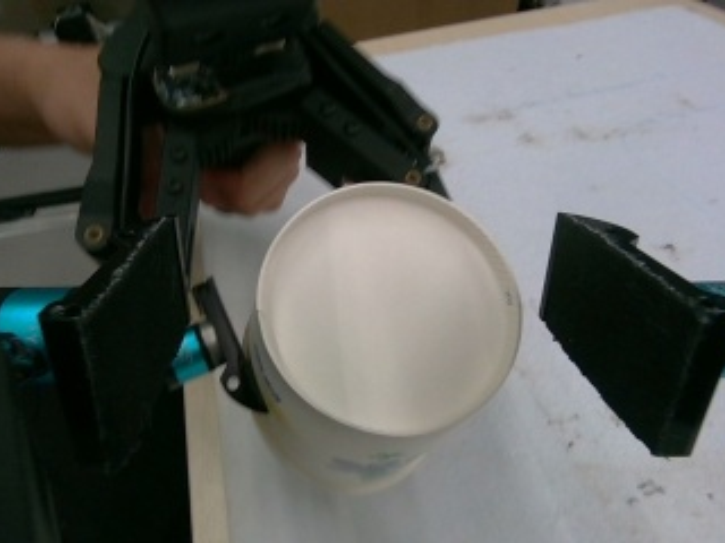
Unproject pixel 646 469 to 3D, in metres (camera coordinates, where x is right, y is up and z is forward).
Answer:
(0.113, -0.079, 0.205)

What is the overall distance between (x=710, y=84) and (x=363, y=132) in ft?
1.286

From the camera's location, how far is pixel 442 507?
0.641 feet

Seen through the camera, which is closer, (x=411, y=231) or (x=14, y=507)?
(x=14, y=507)

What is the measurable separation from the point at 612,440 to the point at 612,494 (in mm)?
23

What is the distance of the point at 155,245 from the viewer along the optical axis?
8.5 cm

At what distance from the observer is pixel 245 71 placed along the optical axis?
0.518 ft

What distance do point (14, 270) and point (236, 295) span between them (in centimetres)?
111.6

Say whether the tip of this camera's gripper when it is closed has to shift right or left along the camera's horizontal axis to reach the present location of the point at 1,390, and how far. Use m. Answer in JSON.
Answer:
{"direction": "left", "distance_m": 0.045}

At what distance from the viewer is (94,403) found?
66mm

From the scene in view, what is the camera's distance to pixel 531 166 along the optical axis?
347 mm

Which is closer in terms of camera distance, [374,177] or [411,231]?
[411,231]

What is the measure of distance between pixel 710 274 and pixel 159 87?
0.933 feet

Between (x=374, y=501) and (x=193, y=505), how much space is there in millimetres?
74

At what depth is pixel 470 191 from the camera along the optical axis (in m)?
0.331

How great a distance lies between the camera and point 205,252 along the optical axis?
0.984ft

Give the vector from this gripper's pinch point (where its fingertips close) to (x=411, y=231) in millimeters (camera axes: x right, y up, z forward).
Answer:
(9, 14, -19)

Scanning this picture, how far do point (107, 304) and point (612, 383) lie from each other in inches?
3.18

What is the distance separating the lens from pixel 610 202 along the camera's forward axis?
1.044 feet

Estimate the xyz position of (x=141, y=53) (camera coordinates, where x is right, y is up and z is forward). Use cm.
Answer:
(-6.9, 6.8, 14.8)

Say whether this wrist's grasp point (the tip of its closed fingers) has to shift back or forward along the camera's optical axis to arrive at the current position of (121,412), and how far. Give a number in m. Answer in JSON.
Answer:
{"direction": "back", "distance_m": 0.040}

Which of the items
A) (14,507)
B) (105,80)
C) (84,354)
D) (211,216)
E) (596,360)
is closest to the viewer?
(14,507)

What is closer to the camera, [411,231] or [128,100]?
[411,231]

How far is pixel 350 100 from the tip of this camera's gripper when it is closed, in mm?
87

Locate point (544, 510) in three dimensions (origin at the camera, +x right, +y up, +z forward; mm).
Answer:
(70, -92, 194)

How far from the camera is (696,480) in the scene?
201 millimetres

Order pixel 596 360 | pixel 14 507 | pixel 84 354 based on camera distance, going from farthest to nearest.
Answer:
1. pixel 596 360
2. pixel 84 354
3. pixel 14 507
